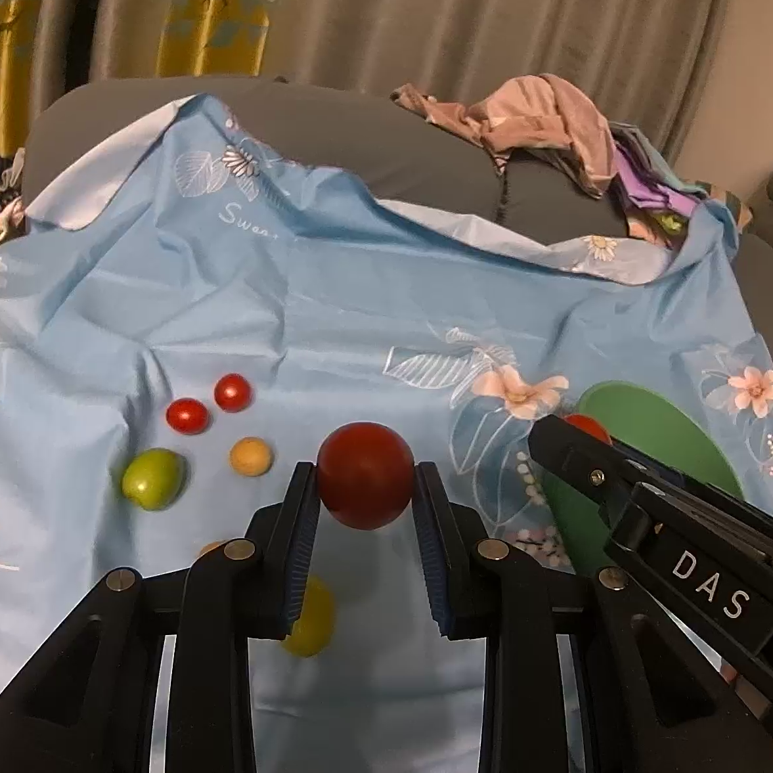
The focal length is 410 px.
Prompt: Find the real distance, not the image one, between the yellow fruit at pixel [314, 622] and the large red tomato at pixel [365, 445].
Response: 12.1 cm

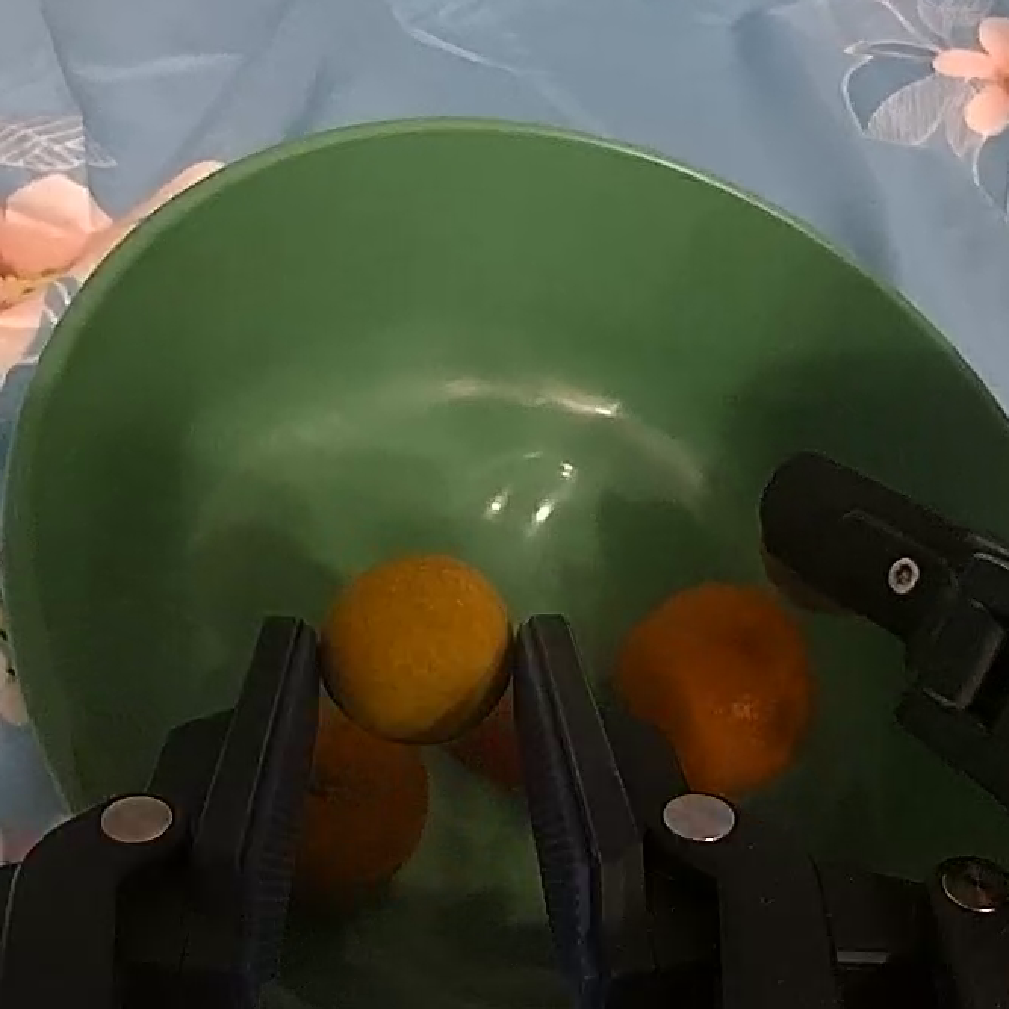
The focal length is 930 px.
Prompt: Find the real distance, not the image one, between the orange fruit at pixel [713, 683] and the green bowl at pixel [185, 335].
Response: 12.5 cm

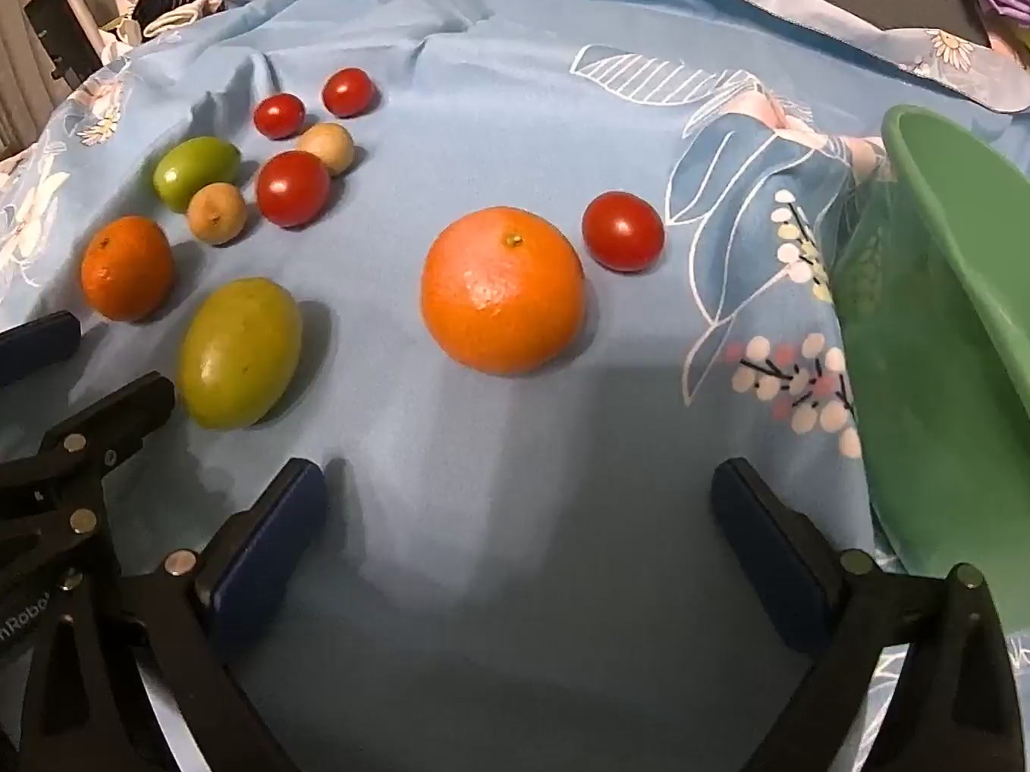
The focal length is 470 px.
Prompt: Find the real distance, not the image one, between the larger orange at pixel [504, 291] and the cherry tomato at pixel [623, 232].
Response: 5.8 cm

